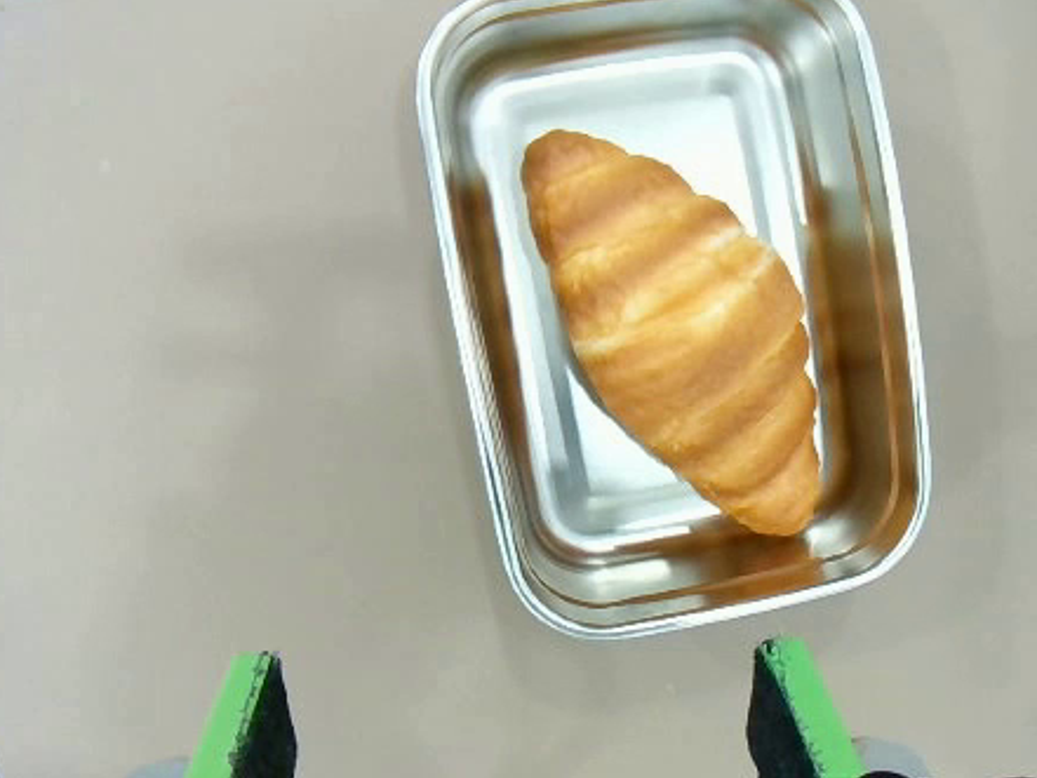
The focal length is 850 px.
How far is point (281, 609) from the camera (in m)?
0.298
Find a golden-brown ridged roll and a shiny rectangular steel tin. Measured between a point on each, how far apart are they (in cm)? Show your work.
Golden-brown ridged roll: pixel (680, 309), depth ≈ 24.9 cm
Shiny rectangular steel tin: pixel (727, 71), depth ≈ 26.7 cm
Offset across the image ≈ 8.8 cm
Depth offset = 26.7 − 24.9 = 1.8 cm
Total distance = √(offset across the image² + depth offset²) = √(8.8² + 1.8²) = 9.0 cm
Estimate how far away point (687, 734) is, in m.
0.316
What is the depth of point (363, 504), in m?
0.292
